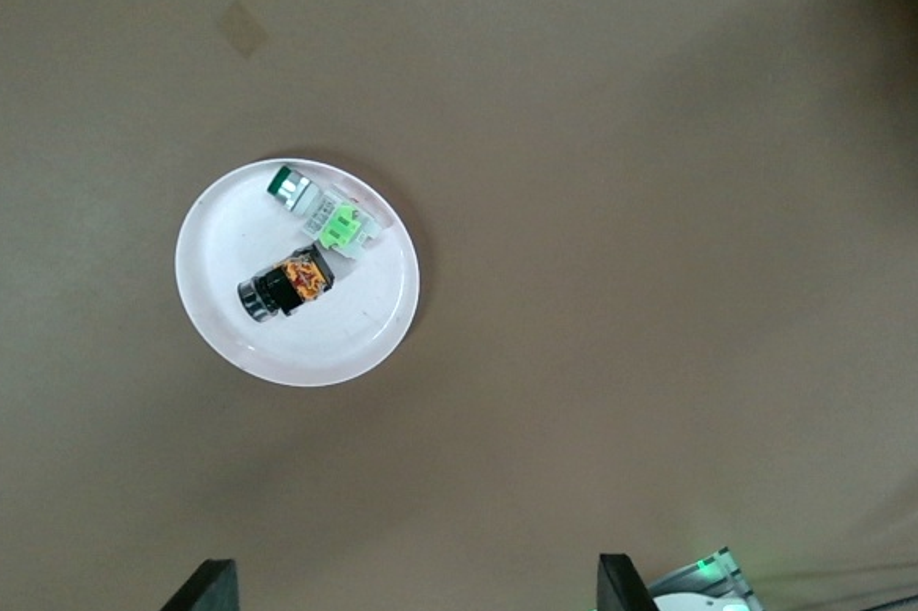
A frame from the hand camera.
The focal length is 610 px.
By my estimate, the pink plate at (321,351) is 511 millimetres from the camera.
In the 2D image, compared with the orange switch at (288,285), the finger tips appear lower.
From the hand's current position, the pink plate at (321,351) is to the left.
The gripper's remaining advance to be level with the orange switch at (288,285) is 299 millimetres.
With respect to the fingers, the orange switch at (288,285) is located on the left.
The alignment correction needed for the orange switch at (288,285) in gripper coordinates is 119 millimetres left and 77 millimetres up.
